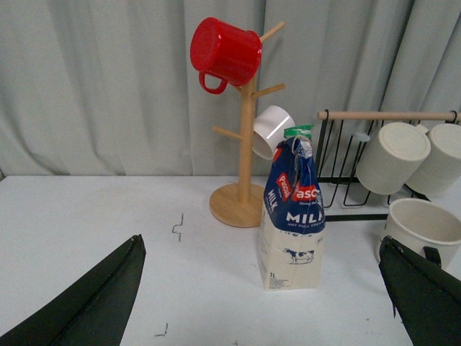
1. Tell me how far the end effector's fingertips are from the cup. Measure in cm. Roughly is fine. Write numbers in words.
forty-three centimetres
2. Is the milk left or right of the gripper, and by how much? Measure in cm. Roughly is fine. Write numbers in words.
six centimetres to the right
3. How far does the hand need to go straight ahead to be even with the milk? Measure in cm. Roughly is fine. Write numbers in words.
seventeen centimetres
